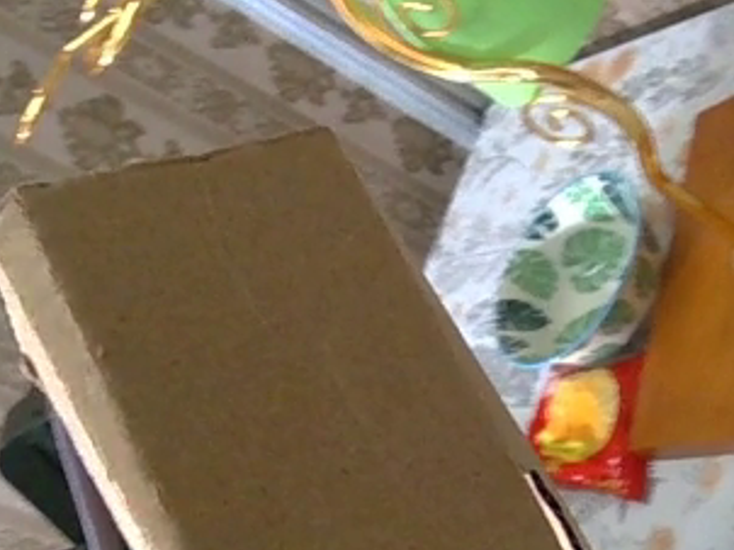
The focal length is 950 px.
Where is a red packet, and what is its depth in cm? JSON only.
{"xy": [582, 424], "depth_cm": 54.1}
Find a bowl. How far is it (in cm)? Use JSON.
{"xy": [582, 278], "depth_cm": 58.9}
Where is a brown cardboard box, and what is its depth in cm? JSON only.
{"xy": [312, 463], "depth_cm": 10.3}
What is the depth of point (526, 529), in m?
0.109
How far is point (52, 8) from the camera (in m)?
0.775
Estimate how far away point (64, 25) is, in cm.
78.0
